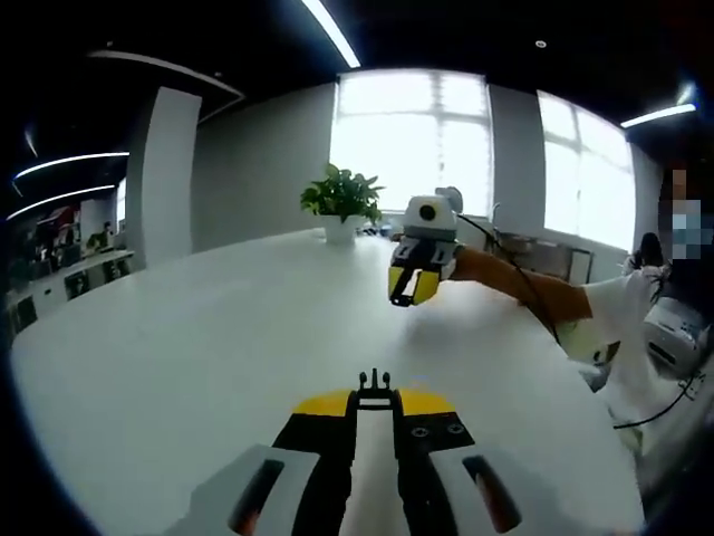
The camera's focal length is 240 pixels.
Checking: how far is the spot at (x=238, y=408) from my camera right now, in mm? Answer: 155mm
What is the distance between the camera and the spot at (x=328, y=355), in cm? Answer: 24.5cm
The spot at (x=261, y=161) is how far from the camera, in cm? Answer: 239.3cm
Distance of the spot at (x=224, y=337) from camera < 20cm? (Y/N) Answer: N
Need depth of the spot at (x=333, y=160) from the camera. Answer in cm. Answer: 233.9cm
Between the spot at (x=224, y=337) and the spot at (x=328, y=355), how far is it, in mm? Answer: 142mm
